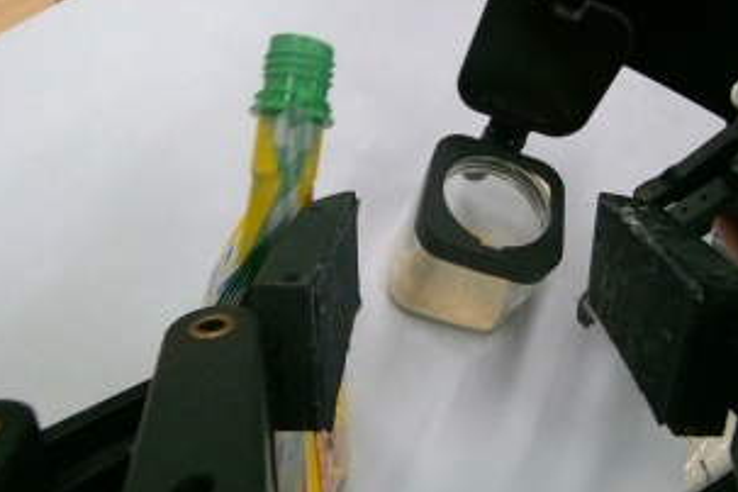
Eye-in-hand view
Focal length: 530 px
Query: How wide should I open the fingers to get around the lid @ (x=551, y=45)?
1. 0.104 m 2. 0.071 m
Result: 2
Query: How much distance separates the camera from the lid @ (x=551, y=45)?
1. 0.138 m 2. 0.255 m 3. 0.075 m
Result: 2
